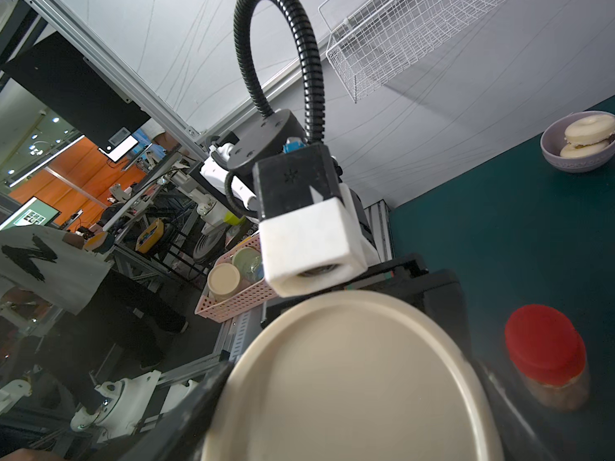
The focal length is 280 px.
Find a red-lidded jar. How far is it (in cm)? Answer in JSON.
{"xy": [546, 348], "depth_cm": 28.5}
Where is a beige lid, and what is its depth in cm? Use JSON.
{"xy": [353, 391], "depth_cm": 9.4}
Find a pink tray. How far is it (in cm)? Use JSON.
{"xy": [251, 296], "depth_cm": 80.5}
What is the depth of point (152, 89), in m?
0.636
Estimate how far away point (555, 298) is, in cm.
42.7
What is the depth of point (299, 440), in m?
0.087
